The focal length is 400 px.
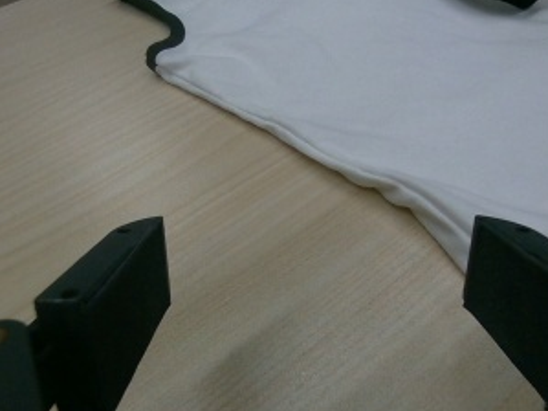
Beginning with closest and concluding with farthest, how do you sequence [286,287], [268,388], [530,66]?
[268,388] → [286,287] → [530,66]

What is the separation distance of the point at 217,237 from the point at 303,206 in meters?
0.04

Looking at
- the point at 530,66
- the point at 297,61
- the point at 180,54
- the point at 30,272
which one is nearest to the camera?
the point at 30,272

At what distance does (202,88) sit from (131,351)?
173mm

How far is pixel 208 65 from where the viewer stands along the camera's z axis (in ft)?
0.78

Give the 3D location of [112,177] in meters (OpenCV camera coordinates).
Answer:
(-0.075, -0.013, 0.187)

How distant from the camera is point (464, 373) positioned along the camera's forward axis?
0.11 m

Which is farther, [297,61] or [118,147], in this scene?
[297,61]

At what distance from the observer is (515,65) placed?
189 millimetres

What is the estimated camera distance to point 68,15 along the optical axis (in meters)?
0.34

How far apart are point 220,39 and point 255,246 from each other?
16.6 centimetres

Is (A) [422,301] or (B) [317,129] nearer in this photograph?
(A) [422,301]

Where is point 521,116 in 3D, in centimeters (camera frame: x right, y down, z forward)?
(10.5, -3.8, 16.6)

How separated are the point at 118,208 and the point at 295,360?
102mm

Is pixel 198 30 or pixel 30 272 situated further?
pixel 198 30

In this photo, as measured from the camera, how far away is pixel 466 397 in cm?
10.3

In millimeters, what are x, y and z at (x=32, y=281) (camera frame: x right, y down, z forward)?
(-92, 29, 153)

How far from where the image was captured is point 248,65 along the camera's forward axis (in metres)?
0.23

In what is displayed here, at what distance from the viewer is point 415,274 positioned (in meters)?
0.13

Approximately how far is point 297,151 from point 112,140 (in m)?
0.10

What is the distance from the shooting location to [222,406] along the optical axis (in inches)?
4.40

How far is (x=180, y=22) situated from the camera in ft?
0.91
